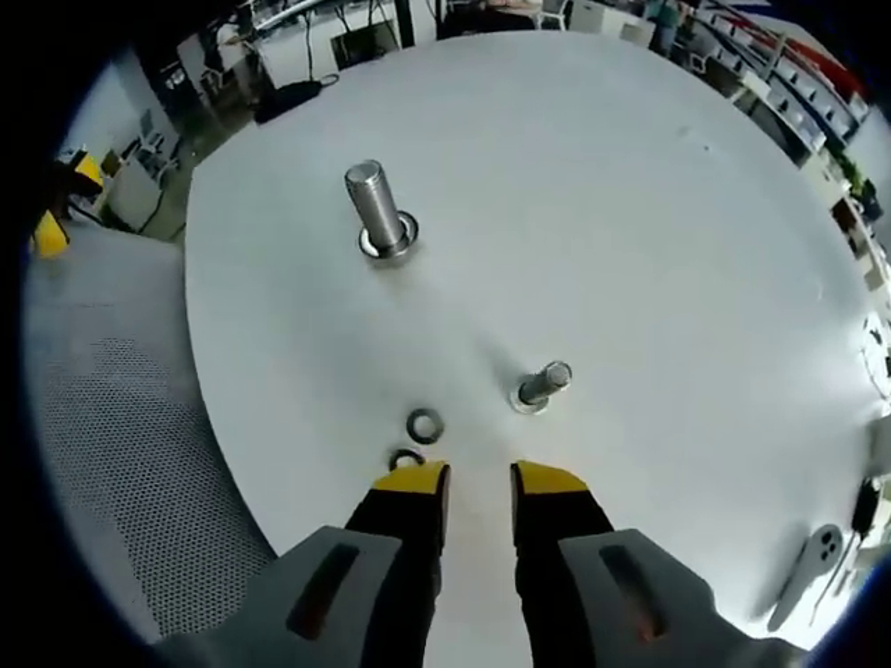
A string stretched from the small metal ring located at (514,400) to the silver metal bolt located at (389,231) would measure 11.0 cm.
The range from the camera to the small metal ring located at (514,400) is 14.6 cm.
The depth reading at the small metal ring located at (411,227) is 16.4 cm.
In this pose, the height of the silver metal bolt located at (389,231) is 6.7 cm.
